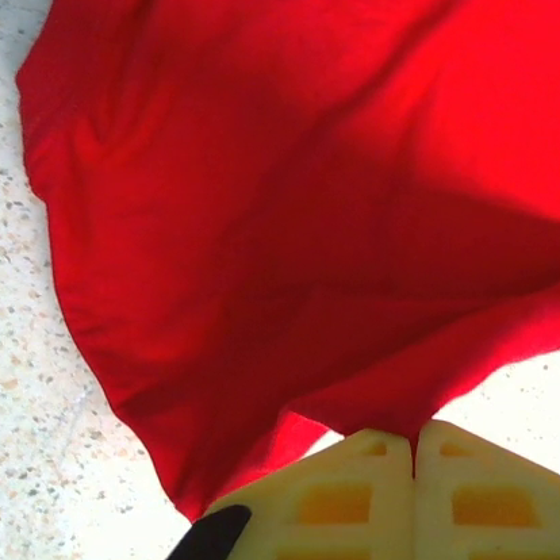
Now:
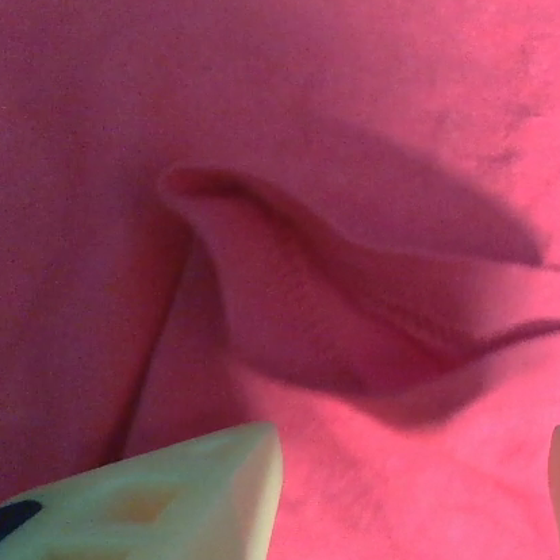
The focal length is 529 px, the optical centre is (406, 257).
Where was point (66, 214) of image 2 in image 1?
out of view
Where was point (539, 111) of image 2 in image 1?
out of view
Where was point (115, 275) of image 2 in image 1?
out of view
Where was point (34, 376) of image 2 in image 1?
out of view
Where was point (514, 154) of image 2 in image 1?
out of view
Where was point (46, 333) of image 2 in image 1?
out of view
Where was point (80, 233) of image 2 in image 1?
out of view
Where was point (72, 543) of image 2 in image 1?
on the gripper
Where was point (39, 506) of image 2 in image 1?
on the gripper
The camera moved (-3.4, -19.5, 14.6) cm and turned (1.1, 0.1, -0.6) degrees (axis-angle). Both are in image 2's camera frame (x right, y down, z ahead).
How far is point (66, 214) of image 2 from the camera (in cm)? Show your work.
Same point in image 1: out of view, so can't triangulate
Estimated depth: about 9.1 cm
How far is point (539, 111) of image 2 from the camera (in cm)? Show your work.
Same point in image 1: out of view, so can't triangulate
Estimated depth: about 13.8 cm
